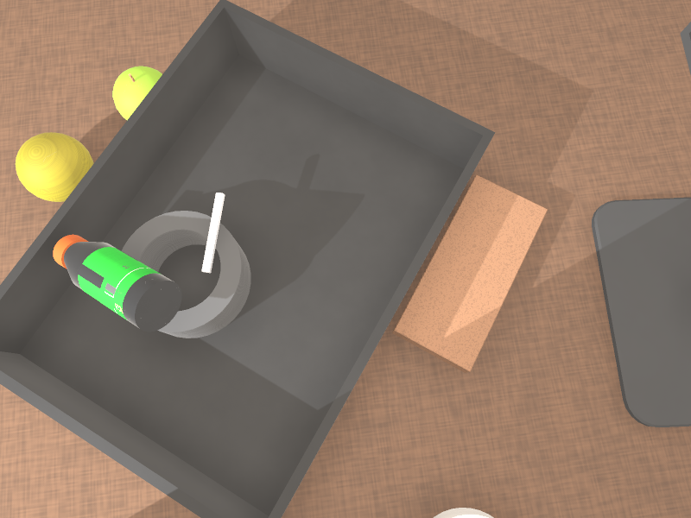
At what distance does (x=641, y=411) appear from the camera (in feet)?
1.509

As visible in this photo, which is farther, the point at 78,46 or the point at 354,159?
the point at 78,46

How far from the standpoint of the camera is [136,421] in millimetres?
467

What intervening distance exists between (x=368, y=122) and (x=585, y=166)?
0.234 m

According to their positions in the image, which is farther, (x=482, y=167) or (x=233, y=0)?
(x=233, y=0)

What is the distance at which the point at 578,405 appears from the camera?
47.1cm

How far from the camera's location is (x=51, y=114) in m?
0.556

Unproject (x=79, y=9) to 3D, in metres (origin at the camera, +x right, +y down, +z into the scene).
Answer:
(-0.310, -0.292, 0.592)

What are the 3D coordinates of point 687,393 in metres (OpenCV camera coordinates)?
(0.313, 0.123, 0.464)

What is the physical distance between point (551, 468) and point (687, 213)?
0.944 feet

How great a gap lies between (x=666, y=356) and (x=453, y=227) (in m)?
0.230

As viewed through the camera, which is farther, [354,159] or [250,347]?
[354,159]

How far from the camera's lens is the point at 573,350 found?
485 mm

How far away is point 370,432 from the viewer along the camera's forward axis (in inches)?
18.35

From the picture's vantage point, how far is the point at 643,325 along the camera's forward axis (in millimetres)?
481

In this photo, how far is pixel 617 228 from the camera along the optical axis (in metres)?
0.506

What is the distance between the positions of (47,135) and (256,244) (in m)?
0.220

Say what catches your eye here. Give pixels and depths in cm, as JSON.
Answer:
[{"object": "ball", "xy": [52, 165], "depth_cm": 47.1}, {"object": "bottle", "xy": [119, 281], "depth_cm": 39.2}, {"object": "box", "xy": [470, 274], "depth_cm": 48.1}]
